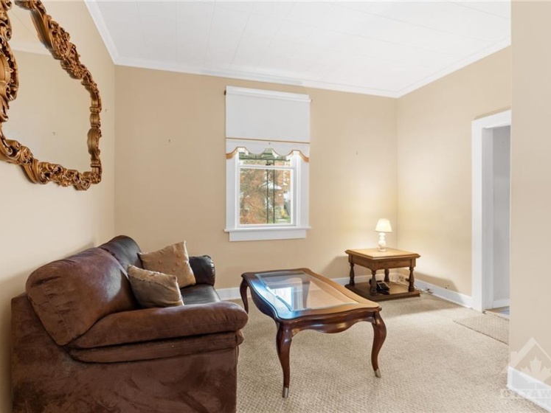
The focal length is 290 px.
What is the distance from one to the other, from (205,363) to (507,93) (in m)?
3.62

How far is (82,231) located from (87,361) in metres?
1.23

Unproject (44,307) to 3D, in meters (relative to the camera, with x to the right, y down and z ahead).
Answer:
(-0.94, 0.41, 1.14)

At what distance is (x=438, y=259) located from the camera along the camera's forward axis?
3.74 meters

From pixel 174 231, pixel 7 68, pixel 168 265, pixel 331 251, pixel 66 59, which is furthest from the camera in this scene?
pixel 331 251

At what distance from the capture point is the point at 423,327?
9.23 ft

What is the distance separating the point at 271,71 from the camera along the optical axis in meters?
3.54

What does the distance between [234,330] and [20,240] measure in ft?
3.51

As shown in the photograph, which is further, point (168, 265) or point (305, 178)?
point (305, 178)

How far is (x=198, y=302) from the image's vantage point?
2115 mm

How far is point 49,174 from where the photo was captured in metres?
1.49

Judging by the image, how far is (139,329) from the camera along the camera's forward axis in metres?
1.26

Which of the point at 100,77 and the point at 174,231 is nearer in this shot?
the point at 100,77

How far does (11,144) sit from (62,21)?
1.13 meters

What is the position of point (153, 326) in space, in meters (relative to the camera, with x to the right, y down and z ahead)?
(-0.55, 0.54, 1.28)

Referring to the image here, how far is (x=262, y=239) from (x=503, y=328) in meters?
2.59

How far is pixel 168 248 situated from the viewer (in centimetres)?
252

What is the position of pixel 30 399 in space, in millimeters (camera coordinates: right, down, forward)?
(-1010, 795, 1158)

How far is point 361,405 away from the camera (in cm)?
171

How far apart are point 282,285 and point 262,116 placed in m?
2.14

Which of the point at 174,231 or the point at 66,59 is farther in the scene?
the point at 174,231

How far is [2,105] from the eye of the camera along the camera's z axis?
1116mm

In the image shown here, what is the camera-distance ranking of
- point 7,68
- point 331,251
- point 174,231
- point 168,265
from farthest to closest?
point 331,251 → point 174,231 → point 168,265 → point 7,68
